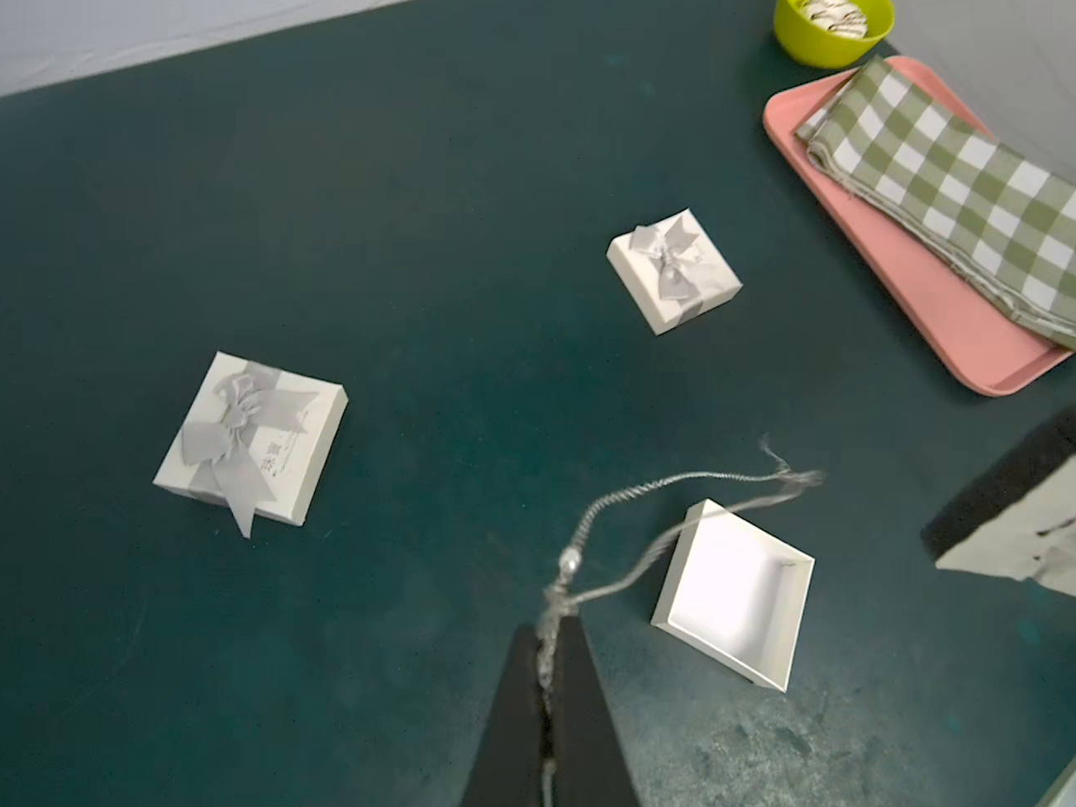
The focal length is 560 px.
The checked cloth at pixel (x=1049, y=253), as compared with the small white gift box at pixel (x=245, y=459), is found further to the right in the image.
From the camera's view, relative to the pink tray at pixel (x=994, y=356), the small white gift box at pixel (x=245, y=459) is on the left.
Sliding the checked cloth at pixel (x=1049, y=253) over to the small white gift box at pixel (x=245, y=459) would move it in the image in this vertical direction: down.
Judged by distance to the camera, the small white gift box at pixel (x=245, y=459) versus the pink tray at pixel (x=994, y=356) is closer.
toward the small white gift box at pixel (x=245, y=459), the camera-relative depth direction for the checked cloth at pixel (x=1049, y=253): closer
